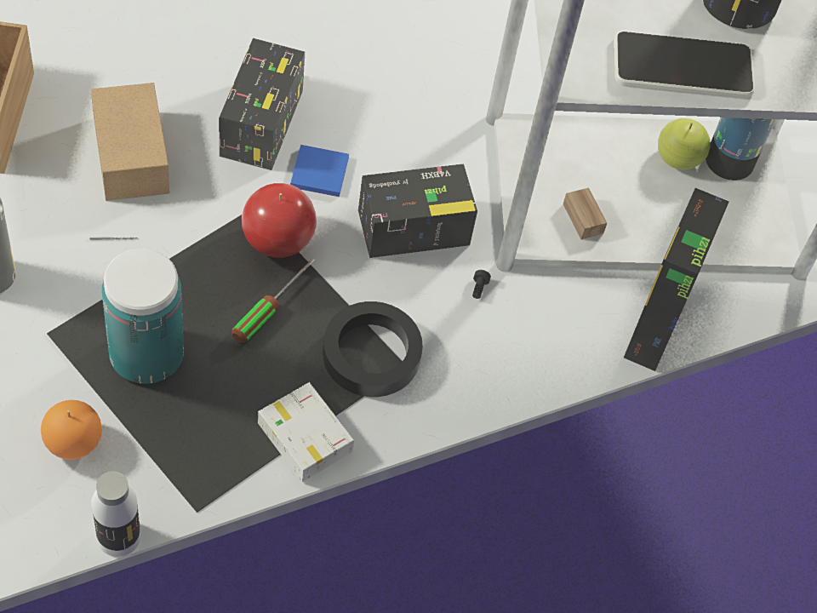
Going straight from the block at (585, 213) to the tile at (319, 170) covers 0.31 metres.
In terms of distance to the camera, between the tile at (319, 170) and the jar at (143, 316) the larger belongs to the tile.
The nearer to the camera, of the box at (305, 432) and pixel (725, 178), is the box at (305, 432).
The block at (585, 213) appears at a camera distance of 1.85 metres.
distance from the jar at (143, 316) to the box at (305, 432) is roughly 0.21 metres
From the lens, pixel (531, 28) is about 2.05 metres away.
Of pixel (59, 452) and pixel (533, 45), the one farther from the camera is pixel (533, 45).
